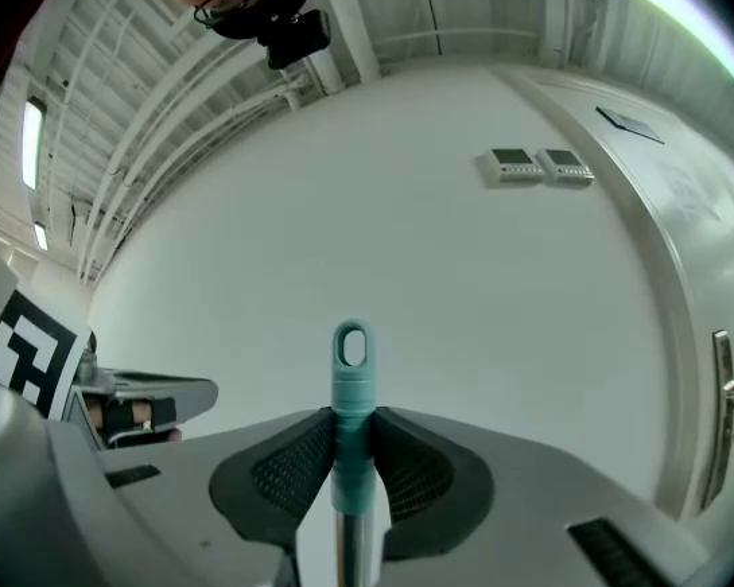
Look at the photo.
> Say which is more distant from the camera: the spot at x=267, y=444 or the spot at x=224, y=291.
spot at x=224, y=291
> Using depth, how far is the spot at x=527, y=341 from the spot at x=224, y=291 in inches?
20.9
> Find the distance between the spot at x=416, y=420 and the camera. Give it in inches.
3.2
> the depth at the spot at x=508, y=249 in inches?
9.9
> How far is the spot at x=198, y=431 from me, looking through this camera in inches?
10.6
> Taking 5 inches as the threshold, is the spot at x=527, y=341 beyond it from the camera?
Yes.
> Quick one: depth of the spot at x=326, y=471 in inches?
3.5
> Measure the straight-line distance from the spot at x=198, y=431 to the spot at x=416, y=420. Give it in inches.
17.5
